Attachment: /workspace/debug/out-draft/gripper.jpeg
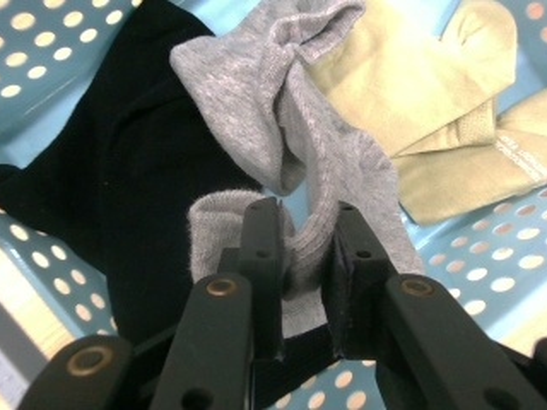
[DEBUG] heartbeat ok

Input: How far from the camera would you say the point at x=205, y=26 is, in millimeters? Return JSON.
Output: {"estimate_mm": 189}
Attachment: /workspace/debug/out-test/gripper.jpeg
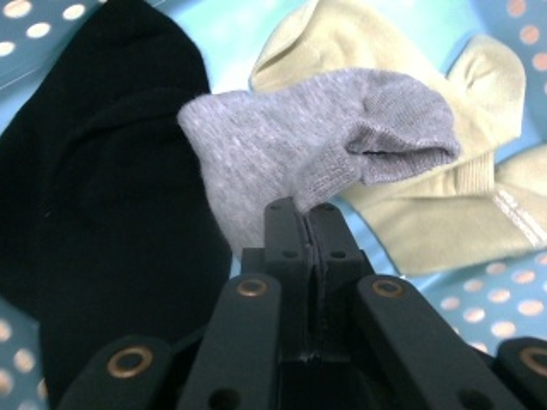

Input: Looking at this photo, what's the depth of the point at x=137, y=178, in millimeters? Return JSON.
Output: {"estimate_mm": 151}
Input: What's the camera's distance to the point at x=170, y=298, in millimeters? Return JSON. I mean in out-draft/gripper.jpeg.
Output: {"estimate_mm": 189}
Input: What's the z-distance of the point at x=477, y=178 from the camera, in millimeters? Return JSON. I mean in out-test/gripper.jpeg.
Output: {"estimate_mm": 182}
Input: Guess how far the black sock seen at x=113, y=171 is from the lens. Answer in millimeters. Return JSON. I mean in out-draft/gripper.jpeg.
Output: {"estimate_mm": 179}
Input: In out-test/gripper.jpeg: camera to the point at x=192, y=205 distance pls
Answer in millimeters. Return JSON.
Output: {"estimate_mm": 161}
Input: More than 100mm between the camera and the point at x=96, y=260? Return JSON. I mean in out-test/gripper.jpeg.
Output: {"estimate": true}
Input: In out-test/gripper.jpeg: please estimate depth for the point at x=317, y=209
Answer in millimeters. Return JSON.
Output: {"estimate_mm": 109}
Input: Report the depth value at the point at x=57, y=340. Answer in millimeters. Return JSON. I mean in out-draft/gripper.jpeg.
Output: {"estimate_mm": 199}
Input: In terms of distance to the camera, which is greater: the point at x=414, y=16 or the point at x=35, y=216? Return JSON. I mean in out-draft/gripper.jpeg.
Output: {"estimate": "point at x=414, y=16"}
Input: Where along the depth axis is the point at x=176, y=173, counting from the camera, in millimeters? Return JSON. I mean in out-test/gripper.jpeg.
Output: {"estimate_mm": 155}
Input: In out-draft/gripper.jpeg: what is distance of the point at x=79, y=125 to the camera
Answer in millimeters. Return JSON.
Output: {"estimate_mm": 176}
